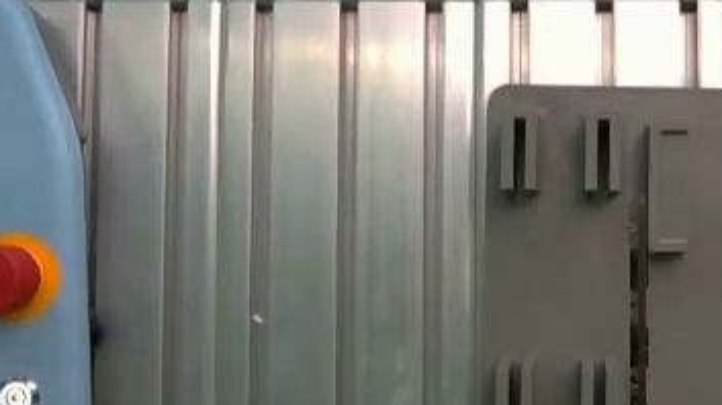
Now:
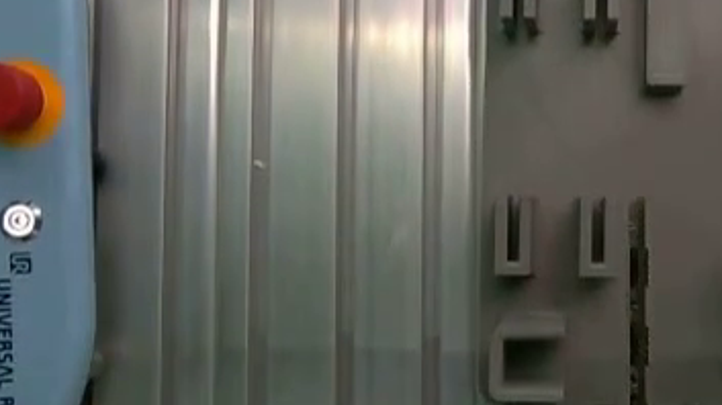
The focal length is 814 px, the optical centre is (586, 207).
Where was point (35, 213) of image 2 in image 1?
[32, 389]
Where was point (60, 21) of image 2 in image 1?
[56, 192]
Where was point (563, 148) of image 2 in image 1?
[564, 309]
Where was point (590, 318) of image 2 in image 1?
out of view
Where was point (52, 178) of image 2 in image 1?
[49, 353]
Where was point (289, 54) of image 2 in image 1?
[287, 211]
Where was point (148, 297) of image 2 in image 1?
out of view
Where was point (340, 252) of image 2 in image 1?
out of view
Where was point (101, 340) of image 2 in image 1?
out of view
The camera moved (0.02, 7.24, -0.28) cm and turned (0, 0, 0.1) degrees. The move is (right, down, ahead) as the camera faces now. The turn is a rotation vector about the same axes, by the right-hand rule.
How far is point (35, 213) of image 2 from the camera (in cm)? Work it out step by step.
Same point in image 1: (32, 389)
Lens distortion: too large to triangulate
Depth by eye ≈ 33.3 cm
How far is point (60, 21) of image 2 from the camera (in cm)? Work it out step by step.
Same point in image 1: (56, 192)
Lens distortion: too large to triangulate
Depth by eye ≈ 33.8 cm
